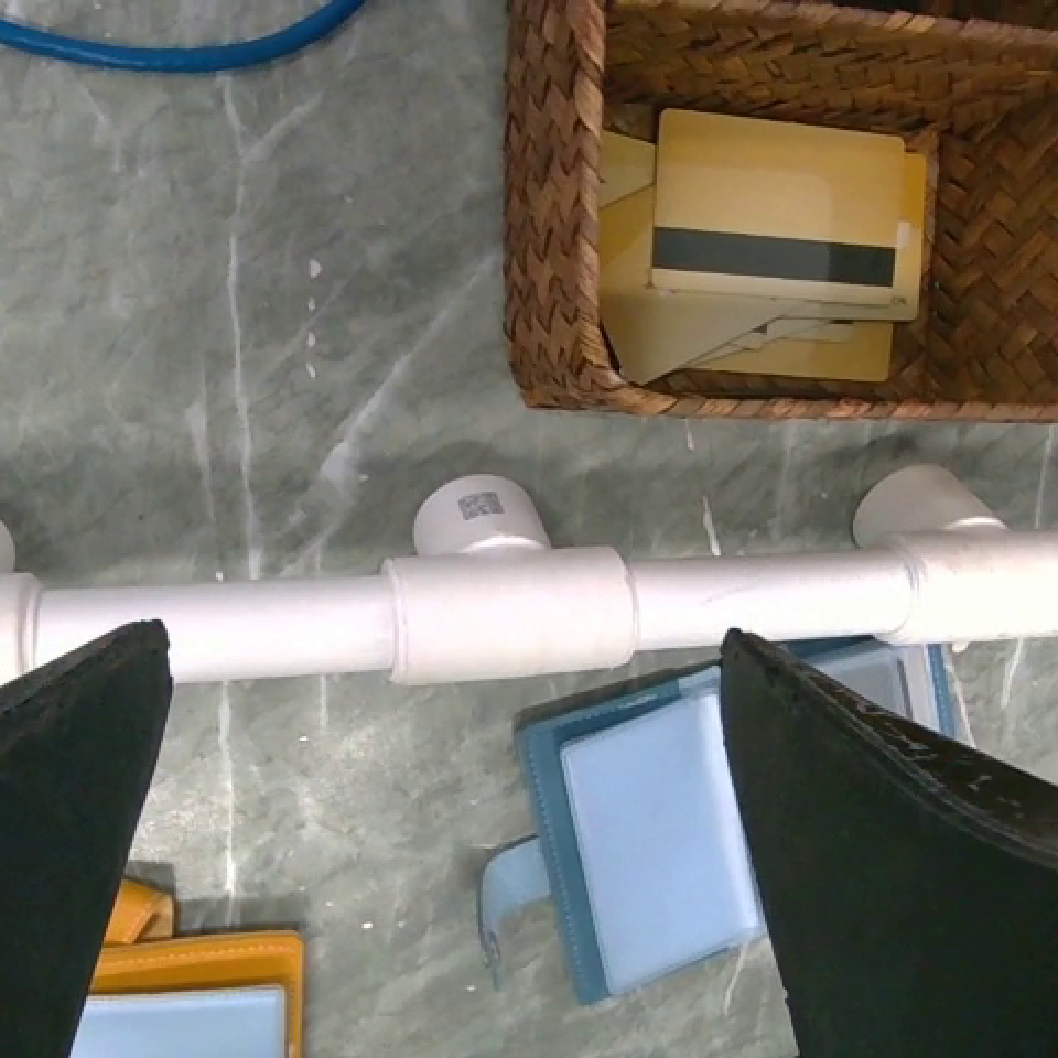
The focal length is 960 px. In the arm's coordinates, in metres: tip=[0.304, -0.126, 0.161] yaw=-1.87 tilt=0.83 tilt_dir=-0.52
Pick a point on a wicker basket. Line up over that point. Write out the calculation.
Wicker basket: at (1010, 87)
Spot straight below the gripper: (369, 571)
Gap right in the image ≈ 0.183 m
Gap up in the image ≈ 0.136 m
Image right, in the arm's axes = (cos(yaw), sin(yaw)) = (cos(-1.87), sin(-1.87)) = (-0.295, -0.956)
Image up, in the arm's axes = (-sin(yaw), cos(yaw)) = (0.956, -0.295)
Move = gap right × image right + gap up × image up = 0.183 × (-0.295, -0.956) + 0.136 × (0.956, -0.295) = (0.076, -0.215) m
New position = tip + move = (0.304, -0.126) + (0.076, -0.215) = (0.380, -0.341) m
Distance to move = √(0.076² + (-0.215)²) = 0.228 m
Lined up before the move (within 0.02 m)? 0.228 ≥ 0.02, so no
